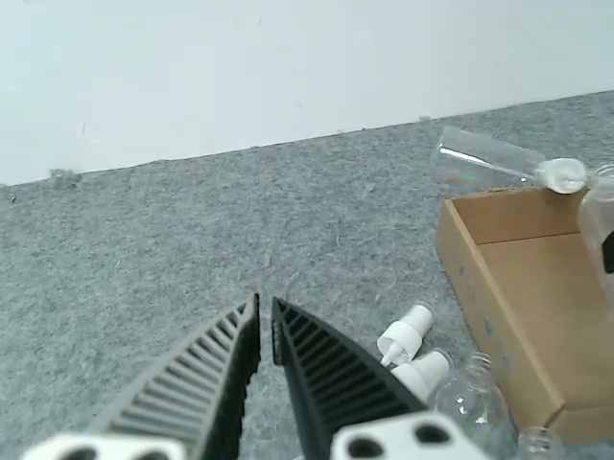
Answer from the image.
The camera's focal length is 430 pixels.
camera-to-surface at 282,136 distance ... 60.3 centimetres.
camera depth of the surface at 201,304 ... 40.0 centimetres.
depth of the surface at 340,176 ... 51.4 centimetres.
range the surface at 528,256 to the surface at 193,121 ... 43.5 centimetres.
depth at the surface at 528,256 ... 38.8 centimetres.
